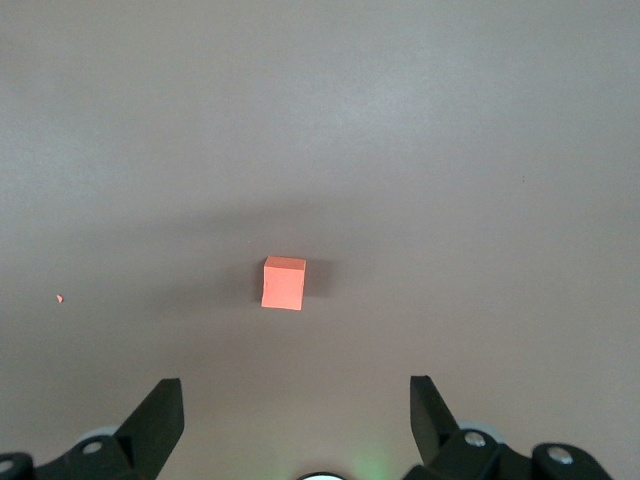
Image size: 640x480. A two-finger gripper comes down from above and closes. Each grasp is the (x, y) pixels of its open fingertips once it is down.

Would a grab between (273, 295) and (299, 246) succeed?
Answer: No

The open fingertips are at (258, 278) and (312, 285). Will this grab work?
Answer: Yes

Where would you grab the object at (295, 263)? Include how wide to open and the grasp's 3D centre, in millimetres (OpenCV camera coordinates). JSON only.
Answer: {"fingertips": [[259, 279], [310, 283]], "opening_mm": 78, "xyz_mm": [-58, 62, 598]}

